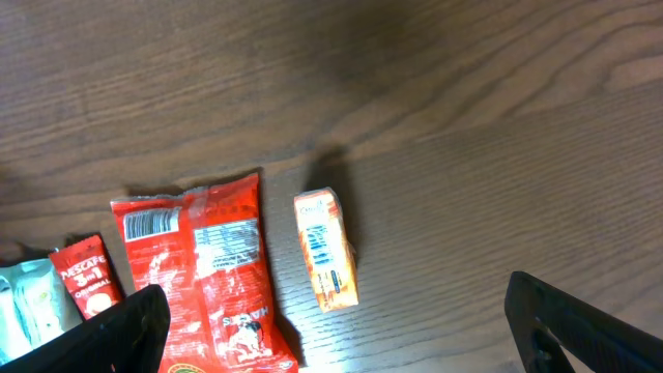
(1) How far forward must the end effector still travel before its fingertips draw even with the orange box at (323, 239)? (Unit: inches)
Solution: 4.1 inches
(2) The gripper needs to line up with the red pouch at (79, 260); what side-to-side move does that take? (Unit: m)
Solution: left by 0.194 metres
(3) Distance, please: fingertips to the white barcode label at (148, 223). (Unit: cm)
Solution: 18.9 centimetres
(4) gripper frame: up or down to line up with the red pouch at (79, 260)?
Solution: down
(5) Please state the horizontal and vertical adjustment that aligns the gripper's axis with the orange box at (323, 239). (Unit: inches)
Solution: left by 0.1 inches, down by 1.8 inches
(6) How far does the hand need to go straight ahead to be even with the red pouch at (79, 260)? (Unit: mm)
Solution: 137 millimetres
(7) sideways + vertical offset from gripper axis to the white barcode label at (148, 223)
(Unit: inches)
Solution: left by 5.0 inches, down by 2.0 inches
